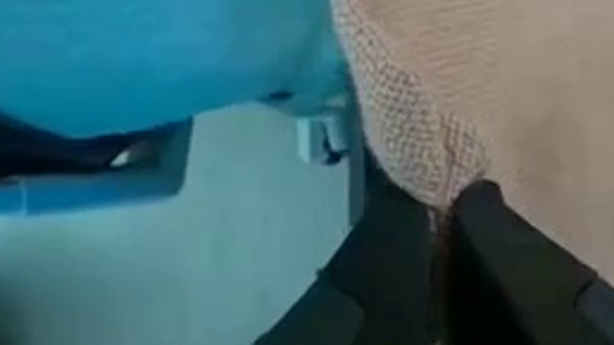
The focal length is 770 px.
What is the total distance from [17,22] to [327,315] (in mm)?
523

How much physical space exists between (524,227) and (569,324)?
0.073 ft

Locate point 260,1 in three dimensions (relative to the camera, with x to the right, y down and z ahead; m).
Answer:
(-0.027, -0.103, 0.462)

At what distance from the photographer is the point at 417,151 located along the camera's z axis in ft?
0.33

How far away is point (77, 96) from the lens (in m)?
0.57

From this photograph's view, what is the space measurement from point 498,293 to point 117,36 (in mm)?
475

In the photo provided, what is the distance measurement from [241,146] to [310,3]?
824 mm

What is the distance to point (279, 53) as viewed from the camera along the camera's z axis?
1.603 feet

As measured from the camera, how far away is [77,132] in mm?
618

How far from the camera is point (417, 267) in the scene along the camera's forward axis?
0.08 metres

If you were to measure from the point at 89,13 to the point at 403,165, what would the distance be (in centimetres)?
44.9

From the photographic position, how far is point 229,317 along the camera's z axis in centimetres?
134.4

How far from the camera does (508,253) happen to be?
7.9cm

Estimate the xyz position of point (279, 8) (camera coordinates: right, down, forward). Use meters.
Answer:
(-0.016, -0.100, 0.464)

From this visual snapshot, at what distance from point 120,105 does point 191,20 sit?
11.4cm

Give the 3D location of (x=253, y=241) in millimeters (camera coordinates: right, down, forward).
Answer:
(-83, 109, 1288)

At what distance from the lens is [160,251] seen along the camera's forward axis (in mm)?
1439

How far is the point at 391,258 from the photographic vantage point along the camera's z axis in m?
0.08
